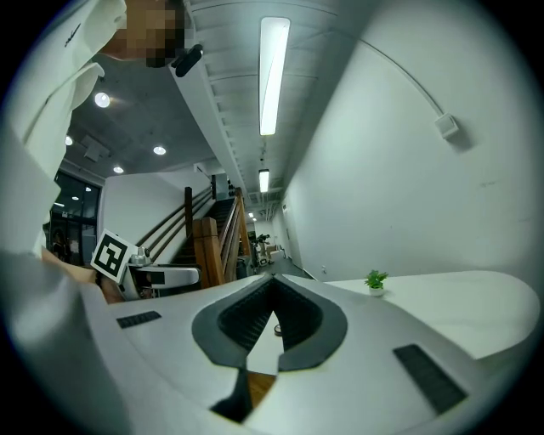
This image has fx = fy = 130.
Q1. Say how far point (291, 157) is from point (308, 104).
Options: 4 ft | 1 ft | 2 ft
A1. 4 ft

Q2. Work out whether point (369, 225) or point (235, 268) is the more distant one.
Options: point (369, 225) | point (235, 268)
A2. point (235, 268)

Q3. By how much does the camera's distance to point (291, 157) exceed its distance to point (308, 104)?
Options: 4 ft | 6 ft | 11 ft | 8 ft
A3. 4 ft

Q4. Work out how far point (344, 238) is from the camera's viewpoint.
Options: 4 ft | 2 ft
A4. 4 ft

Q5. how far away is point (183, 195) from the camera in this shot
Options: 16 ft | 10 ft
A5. 10 ft

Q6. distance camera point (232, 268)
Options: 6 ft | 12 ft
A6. 6 ft

